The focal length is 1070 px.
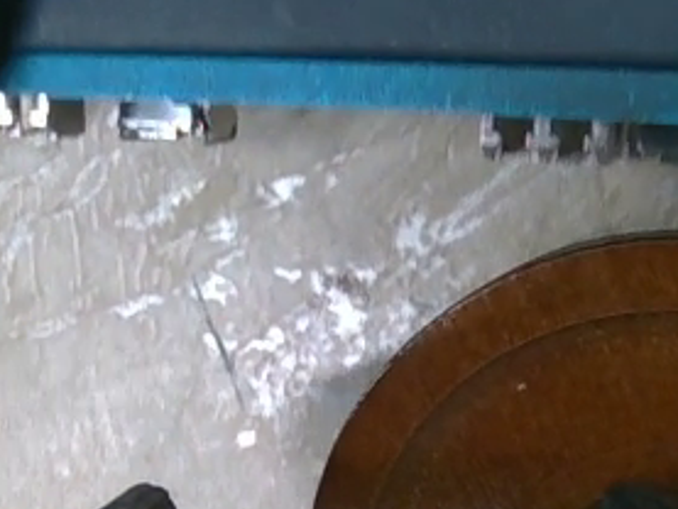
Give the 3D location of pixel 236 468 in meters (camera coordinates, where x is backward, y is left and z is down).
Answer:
(-0.172, 0.017, 0.035)

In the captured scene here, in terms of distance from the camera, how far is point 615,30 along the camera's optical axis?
0.103m

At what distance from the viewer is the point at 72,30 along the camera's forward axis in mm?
123

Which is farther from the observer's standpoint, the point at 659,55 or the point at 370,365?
the point at 370,365

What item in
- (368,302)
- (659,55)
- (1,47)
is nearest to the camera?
(659,55)

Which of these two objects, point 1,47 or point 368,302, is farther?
point 368,302

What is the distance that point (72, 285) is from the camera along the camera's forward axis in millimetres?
178

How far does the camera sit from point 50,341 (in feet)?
0.595

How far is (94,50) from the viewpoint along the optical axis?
12.2cm

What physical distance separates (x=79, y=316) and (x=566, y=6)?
0.104 meters

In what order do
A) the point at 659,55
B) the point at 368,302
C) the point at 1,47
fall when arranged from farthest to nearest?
1. the point at 368,302
2. the point at 1,47
3. the point at 659,55

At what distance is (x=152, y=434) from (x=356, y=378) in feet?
0.124

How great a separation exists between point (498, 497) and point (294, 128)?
6.2 centimetres

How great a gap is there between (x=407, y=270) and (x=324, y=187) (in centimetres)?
1.8

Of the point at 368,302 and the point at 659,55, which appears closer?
the point at 659,55

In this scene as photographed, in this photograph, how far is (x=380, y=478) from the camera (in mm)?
156

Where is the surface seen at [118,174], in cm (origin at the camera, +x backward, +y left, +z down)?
(-17.3, 3.4, -1.2)

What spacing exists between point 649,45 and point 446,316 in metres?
0.058

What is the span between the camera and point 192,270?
0.560ft

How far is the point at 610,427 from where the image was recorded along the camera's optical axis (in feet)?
0.468

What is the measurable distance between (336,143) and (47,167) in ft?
0.163

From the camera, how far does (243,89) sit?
4.63 inches

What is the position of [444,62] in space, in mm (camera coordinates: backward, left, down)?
(-109, -11, -19)
